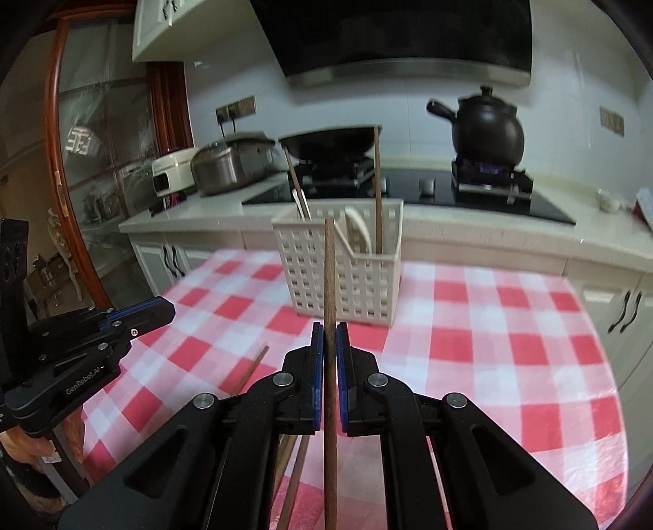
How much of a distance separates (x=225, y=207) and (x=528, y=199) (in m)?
0.781

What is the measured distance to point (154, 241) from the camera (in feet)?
2.600

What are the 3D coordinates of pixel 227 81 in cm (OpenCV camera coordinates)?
(-50.0, -93.4, 91.8)

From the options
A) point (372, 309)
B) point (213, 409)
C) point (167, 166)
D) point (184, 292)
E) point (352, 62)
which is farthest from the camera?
point (167, 166)

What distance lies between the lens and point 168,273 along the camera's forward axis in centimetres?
85.6

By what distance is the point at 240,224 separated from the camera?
21.42 inches

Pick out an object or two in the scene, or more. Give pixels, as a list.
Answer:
- dark wooden chopstick [329, 269]

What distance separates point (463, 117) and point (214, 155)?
2.530ft

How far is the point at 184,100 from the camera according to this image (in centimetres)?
101.7

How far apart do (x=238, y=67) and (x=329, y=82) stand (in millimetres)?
494

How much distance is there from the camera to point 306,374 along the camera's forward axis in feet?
0.269

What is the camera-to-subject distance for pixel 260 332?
33.8 cm

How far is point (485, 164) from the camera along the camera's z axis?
0.495m

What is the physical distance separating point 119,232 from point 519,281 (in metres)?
1.611

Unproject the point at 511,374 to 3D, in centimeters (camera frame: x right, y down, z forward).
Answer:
(20.8, 11.9, 21.3)

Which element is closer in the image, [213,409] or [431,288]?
[213,409]

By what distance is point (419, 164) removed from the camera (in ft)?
2.769

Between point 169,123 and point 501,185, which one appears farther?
point 169,123
